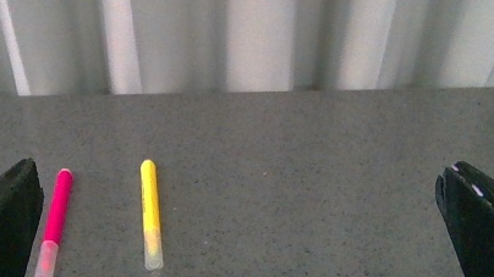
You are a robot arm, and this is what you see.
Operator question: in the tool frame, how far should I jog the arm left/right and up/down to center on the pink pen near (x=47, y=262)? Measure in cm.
Left: 13.4 centimeters, down: 28.5 centimeters
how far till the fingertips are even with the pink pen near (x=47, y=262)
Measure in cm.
20.0 centimeters
